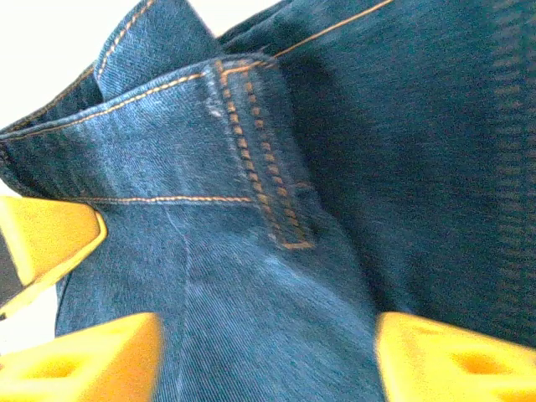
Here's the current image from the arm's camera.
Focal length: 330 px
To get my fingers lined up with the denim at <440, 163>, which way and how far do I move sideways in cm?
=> Right: 4.8 centimetres.
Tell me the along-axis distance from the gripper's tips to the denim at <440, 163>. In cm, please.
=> About 2.0 centimetres.
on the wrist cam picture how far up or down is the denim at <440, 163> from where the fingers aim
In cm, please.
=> Up: 4.2 centimetres.
